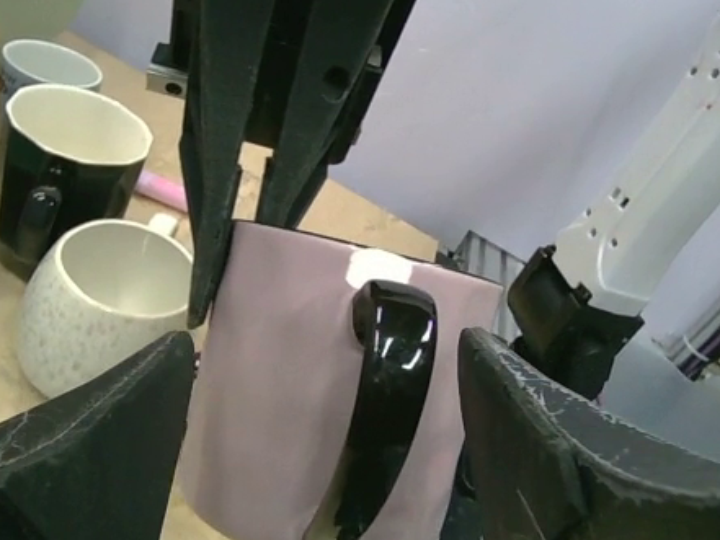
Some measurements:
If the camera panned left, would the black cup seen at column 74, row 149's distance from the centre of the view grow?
No.

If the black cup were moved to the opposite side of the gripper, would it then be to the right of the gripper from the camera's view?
Yes.

